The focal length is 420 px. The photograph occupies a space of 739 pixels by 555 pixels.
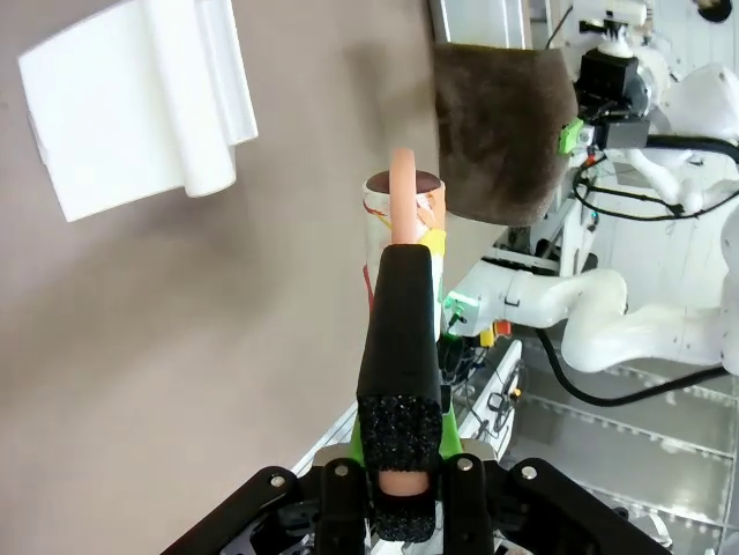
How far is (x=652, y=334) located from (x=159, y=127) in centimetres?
85.1

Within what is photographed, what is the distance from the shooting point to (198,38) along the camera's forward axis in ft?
0.504

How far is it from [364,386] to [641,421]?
355.3 cm

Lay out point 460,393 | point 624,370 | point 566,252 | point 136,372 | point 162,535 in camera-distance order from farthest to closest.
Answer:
1. point 624,370
2. point 566,252
3. point 460,393
4. point 162,535
5. point 136,372

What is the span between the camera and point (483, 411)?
1.100 meters

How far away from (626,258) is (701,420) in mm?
1574

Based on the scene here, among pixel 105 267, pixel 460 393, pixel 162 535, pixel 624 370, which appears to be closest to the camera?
pixel 105 267

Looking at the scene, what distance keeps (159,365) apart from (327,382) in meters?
0.205

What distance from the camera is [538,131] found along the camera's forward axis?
31.3 centimetres

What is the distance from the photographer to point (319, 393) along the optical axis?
0.437 meters

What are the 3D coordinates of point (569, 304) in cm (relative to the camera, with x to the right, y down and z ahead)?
(42.1, 4.4, 81.6)

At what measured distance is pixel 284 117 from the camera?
315 millimetres

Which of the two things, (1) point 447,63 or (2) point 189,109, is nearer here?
(2) point 189,109

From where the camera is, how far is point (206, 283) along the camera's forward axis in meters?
0.296

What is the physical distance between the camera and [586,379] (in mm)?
3199

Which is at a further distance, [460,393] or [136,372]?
[460,393]

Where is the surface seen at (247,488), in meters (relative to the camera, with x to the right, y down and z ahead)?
(-0.029, 0.049, 0.089)

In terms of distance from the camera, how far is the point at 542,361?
346.8 cm

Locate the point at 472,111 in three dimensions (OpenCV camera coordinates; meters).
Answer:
(0.086, -0.144, 0.325)

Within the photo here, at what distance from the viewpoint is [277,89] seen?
11.88 inches

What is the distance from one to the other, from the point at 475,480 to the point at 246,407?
30.4 cm

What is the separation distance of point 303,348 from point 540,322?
2.028 feet

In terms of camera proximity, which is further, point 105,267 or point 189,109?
point 105,267
